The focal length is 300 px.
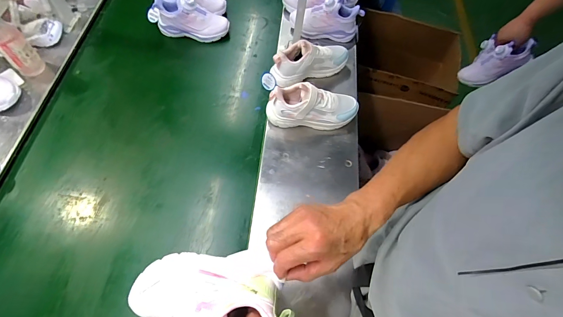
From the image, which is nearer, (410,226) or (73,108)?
(410,226)

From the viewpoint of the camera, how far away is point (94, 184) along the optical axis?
0.710 m

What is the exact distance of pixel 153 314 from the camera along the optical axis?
14.76 inches

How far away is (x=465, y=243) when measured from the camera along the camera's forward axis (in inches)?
10.49

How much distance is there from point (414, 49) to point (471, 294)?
1.541 meters

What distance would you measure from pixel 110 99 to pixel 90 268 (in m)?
0.447

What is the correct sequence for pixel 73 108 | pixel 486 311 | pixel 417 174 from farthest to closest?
1. pixel 73 108
2. pixel 417 174
3. pixel 486 311

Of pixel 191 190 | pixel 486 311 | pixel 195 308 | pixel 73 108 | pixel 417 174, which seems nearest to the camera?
pixel 486 311

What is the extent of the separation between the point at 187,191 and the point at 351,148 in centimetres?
41.6

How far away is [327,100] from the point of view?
0.733 meters

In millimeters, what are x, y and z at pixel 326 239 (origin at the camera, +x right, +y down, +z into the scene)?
(51, 90, 336)

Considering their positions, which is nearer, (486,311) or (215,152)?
(486,311)

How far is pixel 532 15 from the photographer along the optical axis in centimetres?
86.9

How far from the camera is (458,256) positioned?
0.884 ft

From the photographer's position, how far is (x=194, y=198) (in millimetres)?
699

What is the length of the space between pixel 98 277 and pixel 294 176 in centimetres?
46.1

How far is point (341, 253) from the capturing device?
0.351 metres

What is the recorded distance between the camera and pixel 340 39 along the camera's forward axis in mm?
914

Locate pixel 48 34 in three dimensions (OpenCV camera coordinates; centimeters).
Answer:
(-63.1, -33.4, 81.0)

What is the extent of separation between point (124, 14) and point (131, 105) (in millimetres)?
372

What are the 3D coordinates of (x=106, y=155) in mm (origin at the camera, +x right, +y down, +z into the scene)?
(-442, -8, 757)

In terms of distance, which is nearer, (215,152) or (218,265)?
(218,265)

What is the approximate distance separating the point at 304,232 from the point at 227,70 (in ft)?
2.176
